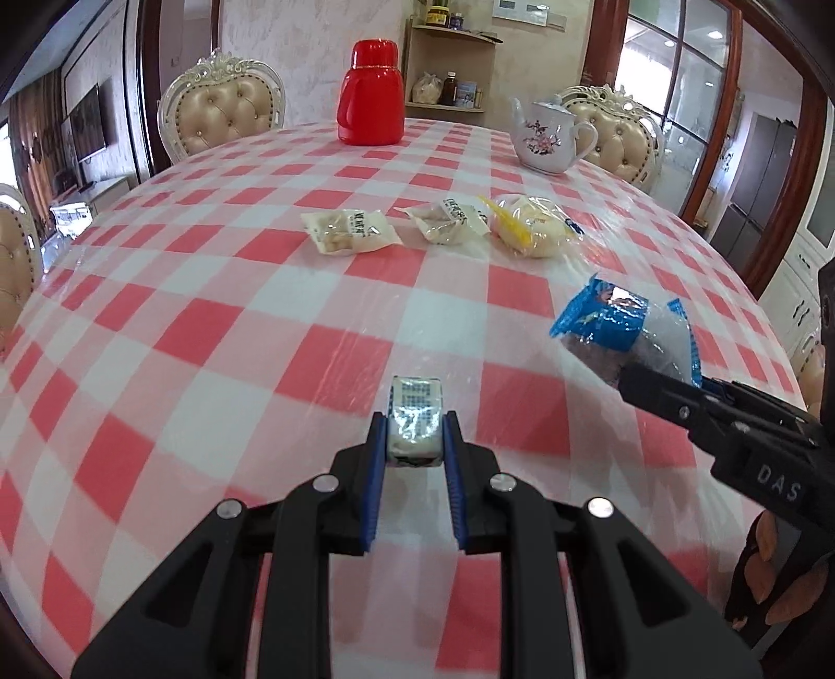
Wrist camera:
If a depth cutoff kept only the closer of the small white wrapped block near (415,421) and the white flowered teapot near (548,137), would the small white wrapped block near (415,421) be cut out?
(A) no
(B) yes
(A)
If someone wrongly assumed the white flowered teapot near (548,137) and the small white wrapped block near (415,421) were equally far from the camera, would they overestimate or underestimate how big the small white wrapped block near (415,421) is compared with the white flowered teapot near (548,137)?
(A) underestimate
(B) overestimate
(B)
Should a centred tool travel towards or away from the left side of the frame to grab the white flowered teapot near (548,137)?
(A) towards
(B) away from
(B)
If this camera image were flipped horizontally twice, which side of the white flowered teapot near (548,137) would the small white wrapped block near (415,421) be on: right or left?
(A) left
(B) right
(A)
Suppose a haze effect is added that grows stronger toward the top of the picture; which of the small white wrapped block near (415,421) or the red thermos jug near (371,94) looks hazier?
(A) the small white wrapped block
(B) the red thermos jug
(B)
